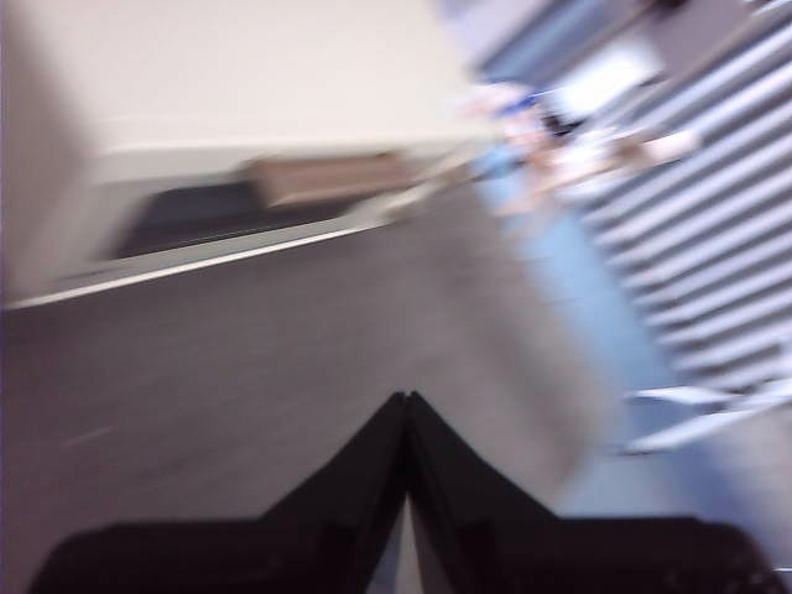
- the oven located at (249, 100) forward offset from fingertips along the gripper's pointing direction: 8 in.
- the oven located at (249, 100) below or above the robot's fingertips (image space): Above.
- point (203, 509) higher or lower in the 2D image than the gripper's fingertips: Lower.
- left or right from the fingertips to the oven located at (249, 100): Left.
